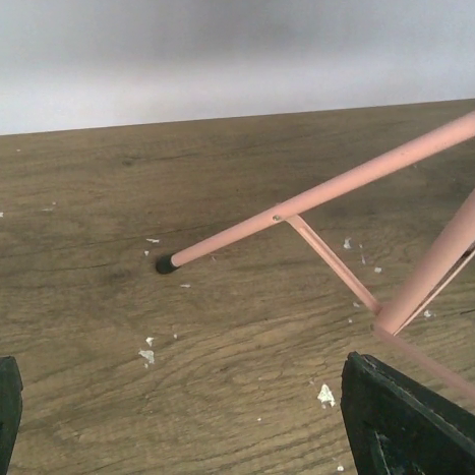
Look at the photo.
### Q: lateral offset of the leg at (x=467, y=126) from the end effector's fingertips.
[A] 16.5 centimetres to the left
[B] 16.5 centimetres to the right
B

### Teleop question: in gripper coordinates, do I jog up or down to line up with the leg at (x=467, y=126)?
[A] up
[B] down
A

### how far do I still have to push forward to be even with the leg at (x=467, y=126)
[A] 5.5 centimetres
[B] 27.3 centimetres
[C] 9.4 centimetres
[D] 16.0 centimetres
D

